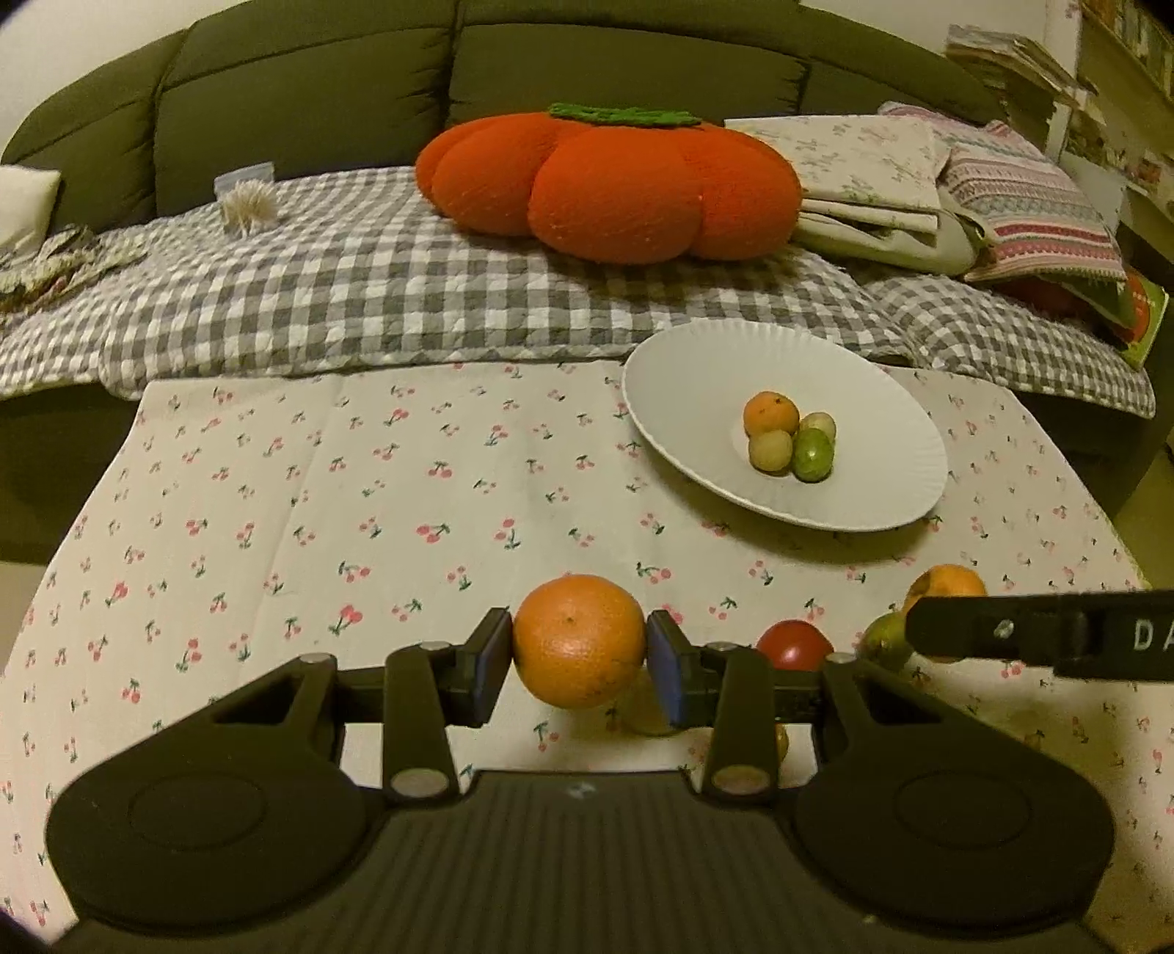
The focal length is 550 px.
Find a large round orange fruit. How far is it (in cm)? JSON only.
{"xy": [580, 627], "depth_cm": 14.0}
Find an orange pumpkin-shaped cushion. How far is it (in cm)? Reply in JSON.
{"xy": [621, 187], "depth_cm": 34.6}
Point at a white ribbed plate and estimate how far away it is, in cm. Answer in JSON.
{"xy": [690, 379], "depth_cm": 35.8}
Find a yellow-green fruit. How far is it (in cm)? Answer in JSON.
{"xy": [768, 448], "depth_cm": 31.1}
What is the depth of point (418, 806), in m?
0.057
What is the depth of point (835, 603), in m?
0.258
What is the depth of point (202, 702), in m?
0.196
